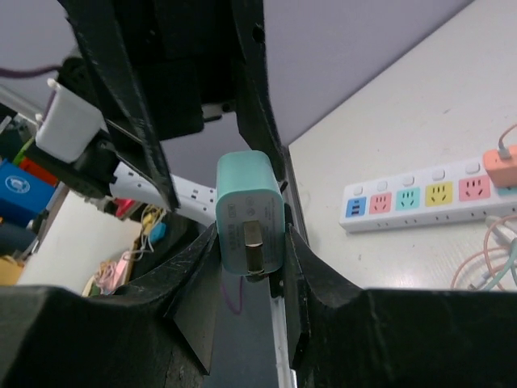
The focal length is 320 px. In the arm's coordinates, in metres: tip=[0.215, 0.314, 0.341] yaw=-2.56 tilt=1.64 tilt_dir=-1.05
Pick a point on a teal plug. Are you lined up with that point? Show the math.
Teal plug: pixel (249, 202)
Going straight down, the gripper lands at: (480, 382)
Offset right in the picture ≈ 0.019 m (as if seen from straight overhead; perspective puts the point's pixel left of the landing spot)
Offset up in the picture ≈ -0.008 m (as if seen from straight overhead; perspective puts the point's pixel above the landing spot)
Picture right, in the arm's axes = (cos(yaw), sin(yaw)) = (cos(-2.56), sin(-2.56)) = (-0.836, -0.549)
Picture up, in the arm's axes = (-sin(yaw), cos(yaw)) = (0.549, -0.836)
Move = offset right × picture right + offset up × picture up = 0.019 × (-0.836, -0.549) + (-0.008) × (0.549, -0.836) = (-0.020, -0.004) m
Target = tip + move = (0.215, 0.314) + (-0.020, -0.004) = (0.195, 0.310) m
Length of the move = √((-0.020)² + (-0.004)²) = 0.02040 m
Lined up (within 0.02 m)? 0.02040 ≥ 0.02, so no
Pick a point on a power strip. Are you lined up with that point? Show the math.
Power strip: pixel (428, 198)
Going straight down, the gripper lands at: (480, 382)
Offset right in the picture ≈ 0.036 m (as if seen from straight overhead; perspective puts the point's pixel left of the landing spot)
Offset up in the picture ≈ 0.209 m
Picture right, in the arm's axes = (cos(yaw), sin(yaw)) = (cos(-2.56), sin(-2.56)) = (-0.836, -0.549)
Picture up, in the arm's axes = (-sin(yaw), cos(yaw)) = (0.549, -0.836)
Move = offset right × picture right + offset up × picture up = 0.036 × (-0.836, -0.549) + 0.209 × (0.549, -0.836) = (0.085, -0.194) m
Target = tip + move = (0.215, 0.314) + (0.085, -0.194) = (0.300, 0.120) m
Length of the move = √(0.085² + (-0.194)²) = 0.212 m
Lined up (within 0.02 m)? 0.212 ≥ 0.02, so no
